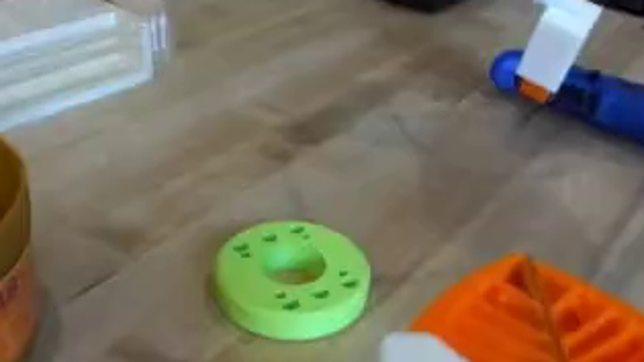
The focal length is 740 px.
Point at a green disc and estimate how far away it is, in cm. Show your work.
Position in the image: (291, 281)
Edges: (213, 281), (369, 281)
Apparent span = 369 - 213 = 156 px
Physical span: about 8.6 cm
Distance from the camera = focal length * physical span / apparent span = 740 * 8.6 / 156 = 40.8 cm
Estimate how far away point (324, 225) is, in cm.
48.8
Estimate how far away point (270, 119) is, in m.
0.599
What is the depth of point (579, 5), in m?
0.529
